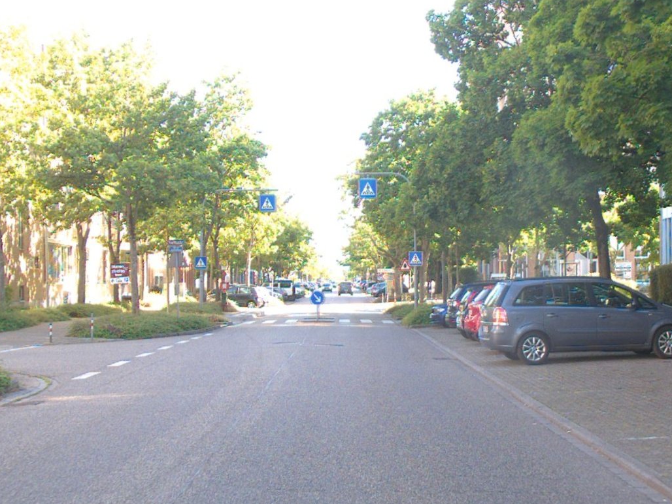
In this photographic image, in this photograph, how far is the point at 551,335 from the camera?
20.3 metres

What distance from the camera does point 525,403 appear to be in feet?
47.7

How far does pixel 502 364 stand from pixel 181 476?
1267 cm

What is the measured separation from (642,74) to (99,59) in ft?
128

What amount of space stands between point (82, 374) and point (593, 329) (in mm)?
10065

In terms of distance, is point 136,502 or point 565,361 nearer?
point 136,502

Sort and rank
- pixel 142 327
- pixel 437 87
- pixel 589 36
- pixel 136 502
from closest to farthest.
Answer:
1. pixel 136 502
2. pixel 589 36
3. pixel 142 327
4. pixel 437 87

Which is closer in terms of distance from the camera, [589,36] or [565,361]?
[589,36]

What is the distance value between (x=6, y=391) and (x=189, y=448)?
25.2ft

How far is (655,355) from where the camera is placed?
2095 centimetres

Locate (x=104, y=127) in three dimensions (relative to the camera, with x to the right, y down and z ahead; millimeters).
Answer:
(-9359, -4823, 43463)

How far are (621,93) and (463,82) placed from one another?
2106 cm

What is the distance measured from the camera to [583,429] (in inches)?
450

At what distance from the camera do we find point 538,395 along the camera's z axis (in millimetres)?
14783

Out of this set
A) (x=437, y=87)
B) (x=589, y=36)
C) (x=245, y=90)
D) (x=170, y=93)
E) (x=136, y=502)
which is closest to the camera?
(x=136, y=502)

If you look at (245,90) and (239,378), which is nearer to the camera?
(239,378)

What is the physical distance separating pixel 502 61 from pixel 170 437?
2336 centimetres

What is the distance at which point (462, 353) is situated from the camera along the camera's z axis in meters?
24.4

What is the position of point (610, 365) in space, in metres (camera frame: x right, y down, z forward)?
(5.04, 1.98, 19.09)

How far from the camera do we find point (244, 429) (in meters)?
11.6

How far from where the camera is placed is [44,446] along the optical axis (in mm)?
11005

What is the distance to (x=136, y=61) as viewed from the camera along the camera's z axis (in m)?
39.8

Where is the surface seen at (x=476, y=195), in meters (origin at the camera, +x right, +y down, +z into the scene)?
(5.44, -2.09, 40.62)
